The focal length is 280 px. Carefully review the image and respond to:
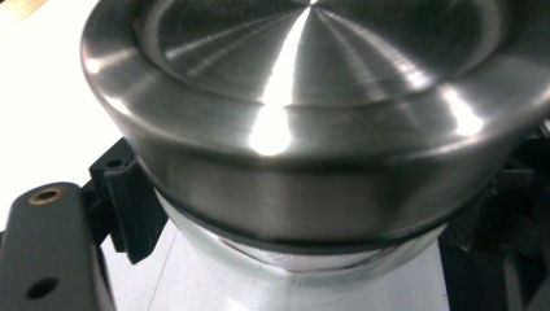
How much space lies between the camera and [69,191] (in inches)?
2.71

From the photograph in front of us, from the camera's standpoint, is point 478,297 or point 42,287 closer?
point 42,287

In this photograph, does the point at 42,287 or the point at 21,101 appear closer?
the point at 42,287

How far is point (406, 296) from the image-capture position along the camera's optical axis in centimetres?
19.4

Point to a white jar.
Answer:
[292,287]

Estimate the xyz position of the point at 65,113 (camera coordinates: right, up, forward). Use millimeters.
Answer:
(-214, 43, 285)

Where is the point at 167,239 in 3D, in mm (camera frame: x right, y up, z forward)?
(-82, -64, 214)

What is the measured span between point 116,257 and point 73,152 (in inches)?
4.58

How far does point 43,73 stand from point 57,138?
110mm

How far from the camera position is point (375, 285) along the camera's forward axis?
198mm

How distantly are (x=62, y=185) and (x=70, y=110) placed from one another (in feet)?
0.896

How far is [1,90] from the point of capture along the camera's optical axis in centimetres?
30.2

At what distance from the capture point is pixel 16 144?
0.858ft

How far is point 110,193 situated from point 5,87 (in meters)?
0.350

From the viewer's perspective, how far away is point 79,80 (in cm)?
31.3

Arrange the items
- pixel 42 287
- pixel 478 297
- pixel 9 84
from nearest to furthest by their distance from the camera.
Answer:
1. pixel 42 287
2. pixel 478 297
3. pixel 9 84

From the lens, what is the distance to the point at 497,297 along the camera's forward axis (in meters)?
0.191

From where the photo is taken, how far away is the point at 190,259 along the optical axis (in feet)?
0.676
